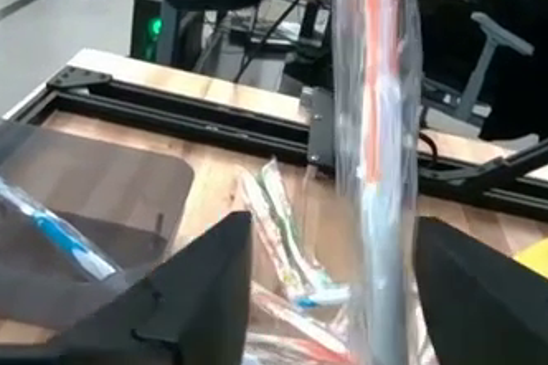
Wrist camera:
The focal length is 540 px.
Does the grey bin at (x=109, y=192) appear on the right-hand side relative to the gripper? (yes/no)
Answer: No.
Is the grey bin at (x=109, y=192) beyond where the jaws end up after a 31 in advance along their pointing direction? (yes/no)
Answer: No.
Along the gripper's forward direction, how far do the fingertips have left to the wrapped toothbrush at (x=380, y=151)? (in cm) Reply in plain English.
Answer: Ignoring sideways offset, the wrapped toothbrush at (x=380, y=151) is ahead of the fingertips along the approach axis by 0.6 cm.
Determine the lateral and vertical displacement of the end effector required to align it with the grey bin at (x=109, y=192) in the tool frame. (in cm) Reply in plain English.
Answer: In the end effector's frame, pointing the fingers straight at the grey bin at (x=109, y=192) calls for a shift of 17.8 cm left and 14.9 cm down.
